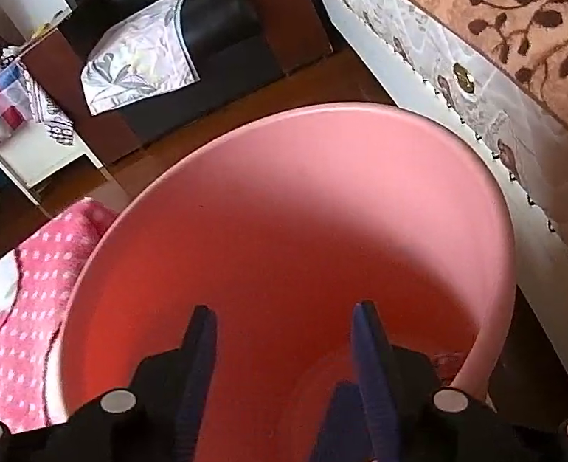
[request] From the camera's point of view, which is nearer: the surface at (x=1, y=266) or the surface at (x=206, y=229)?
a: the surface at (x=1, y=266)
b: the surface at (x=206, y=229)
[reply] b
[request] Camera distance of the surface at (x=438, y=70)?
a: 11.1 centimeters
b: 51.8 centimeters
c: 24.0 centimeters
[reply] b
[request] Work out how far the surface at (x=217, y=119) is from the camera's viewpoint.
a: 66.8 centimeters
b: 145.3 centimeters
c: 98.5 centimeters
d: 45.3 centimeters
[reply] b
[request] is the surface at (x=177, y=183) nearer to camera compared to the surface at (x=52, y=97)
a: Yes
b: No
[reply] a
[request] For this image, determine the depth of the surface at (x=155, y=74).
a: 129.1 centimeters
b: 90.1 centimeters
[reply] a
